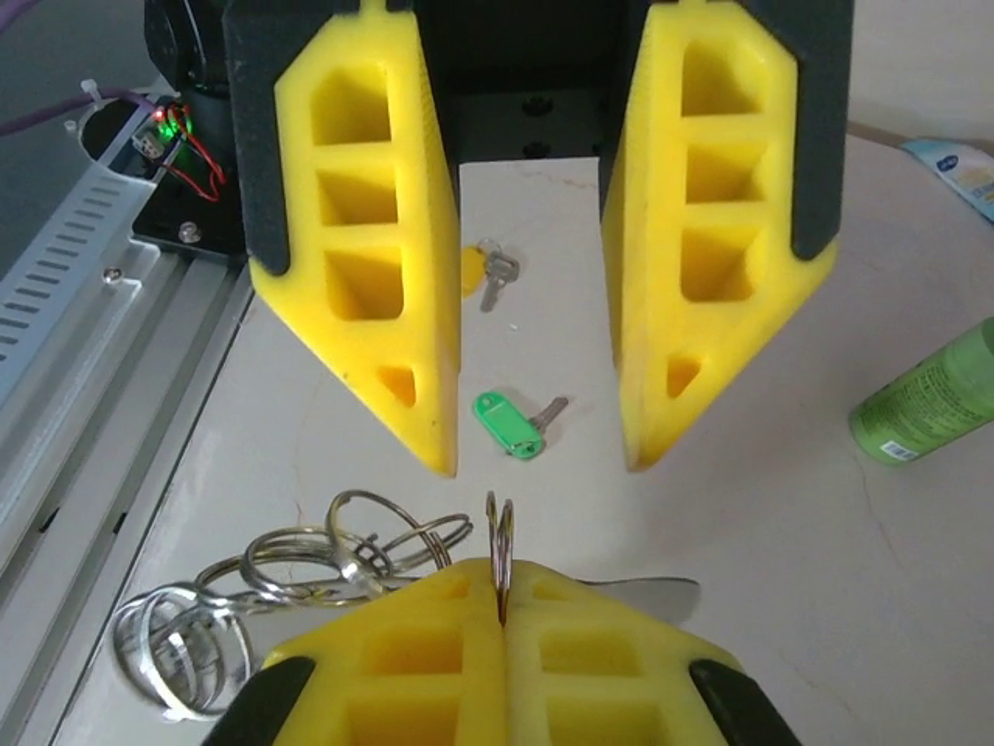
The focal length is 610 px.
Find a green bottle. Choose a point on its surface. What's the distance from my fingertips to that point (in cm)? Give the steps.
Where the fingertips would meet: at (502, 591), depth ≈ 9.4 cm
Green bottle: at (940, 400), depth ≈ 35.7 cm
Forward = object depth - fingertip depth = 35.7 - 9.4 = 26.3 cm
Right of the fingertips ≈ 26.2 cm
Down from the fingertips ≈ -1.8 cm
Total distance = √(forward² + right² + down²) = √(26.3² + 26.2² + (-1.8)²) = 37.2 cm
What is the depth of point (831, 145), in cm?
7.9
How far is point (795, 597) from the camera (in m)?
0.345
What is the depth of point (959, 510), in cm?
40.3
